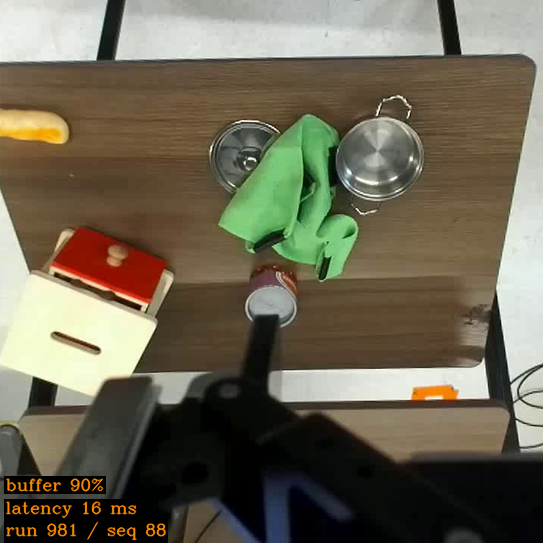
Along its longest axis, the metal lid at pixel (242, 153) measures 3.3 inches.
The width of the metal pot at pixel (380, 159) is 4.0 inches.
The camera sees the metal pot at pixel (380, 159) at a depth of 25.3 inches.
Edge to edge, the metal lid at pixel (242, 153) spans 2.2 inches.
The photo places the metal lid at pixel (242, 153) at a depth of 25.5 inches.
